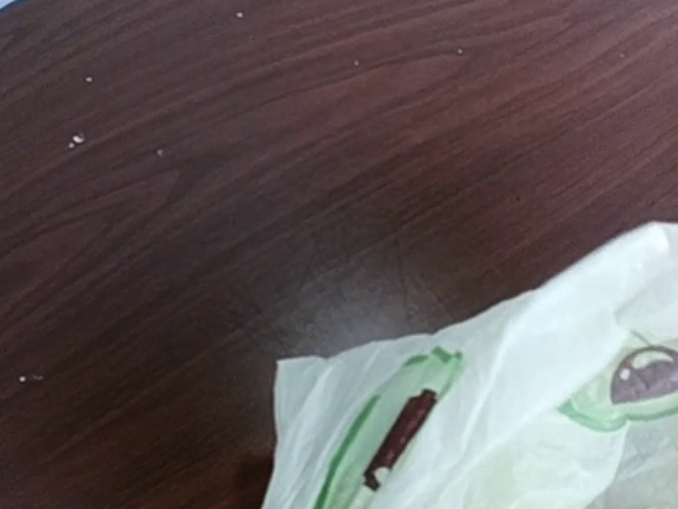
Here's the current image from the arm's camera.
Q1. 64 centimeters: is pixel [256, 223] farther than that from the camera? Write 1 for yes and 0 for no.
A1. 0

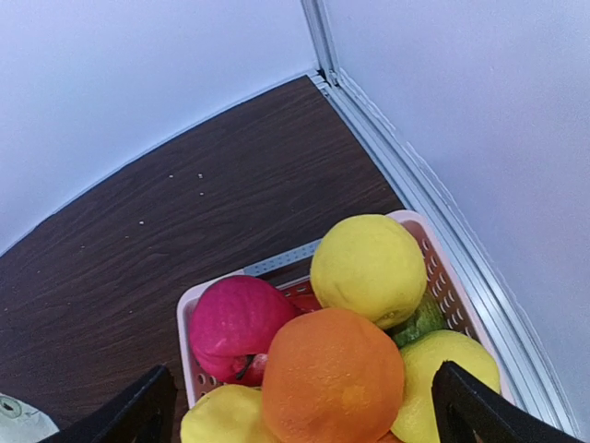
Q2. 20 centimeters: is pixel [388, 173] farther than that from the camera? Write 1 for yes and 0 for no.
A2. 1

